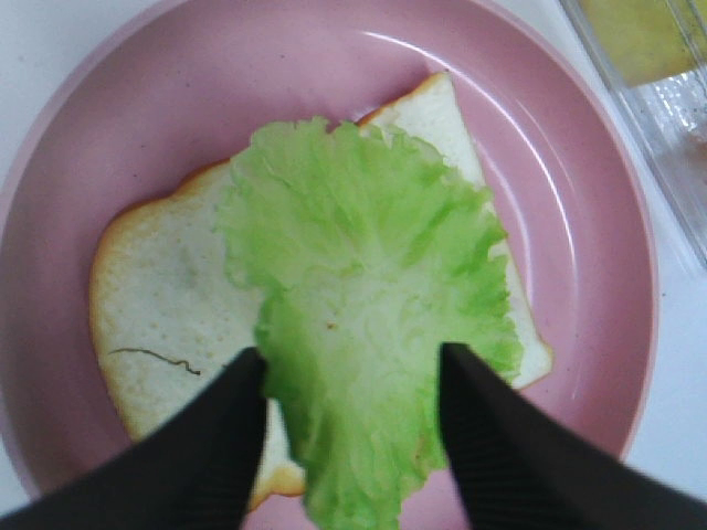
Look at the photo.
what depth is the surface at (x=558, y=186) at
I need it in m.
0.203
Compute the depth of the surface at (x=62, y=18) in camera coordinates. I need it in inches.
6.7
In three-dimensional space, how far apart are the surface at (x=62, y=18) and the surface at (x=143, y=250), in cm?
8.0
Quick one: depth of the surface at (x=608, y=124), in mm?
187
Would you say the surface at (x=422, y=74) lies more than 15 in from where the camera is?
no
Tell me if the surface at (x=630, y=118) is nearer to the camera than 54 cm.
yes
